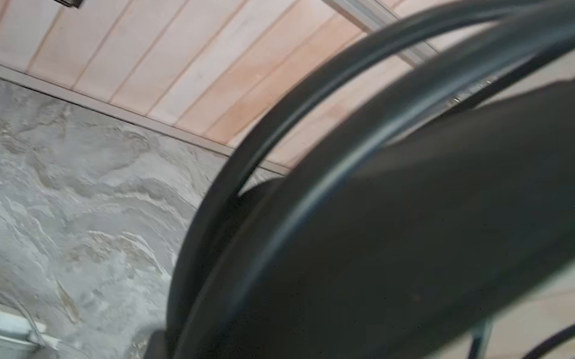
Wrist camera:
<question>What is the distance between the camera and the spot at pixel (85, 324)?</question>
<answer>Approx. 47.8 centimeters</answer>
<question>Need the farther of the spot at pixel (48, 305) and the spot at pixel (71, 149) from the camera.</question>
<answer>The spot at pixel (71, 149)</answer>
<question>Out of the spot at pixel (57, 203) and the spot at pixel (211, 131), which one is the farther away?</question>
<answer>The spot at pixel (211, 131)</answer>
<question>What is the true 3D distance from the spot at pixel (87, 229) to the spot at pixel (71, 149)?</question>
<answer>Approx. 11.5 centimeters</answer>
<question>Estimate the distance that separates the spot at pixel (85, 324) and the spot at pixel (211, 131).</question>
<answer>Approx. 43.1 centimeters</answer>
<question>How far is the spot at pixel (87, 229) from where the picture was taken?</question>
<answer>Approx. 52.2 centimeters</answer>
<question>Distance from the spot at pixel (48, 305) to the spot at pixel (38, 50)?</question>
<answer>Approx. 33.9 centimeters</answer>
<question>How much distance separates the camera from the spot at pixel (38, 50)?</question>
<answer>Approx. 51.8 centimeters</answer>
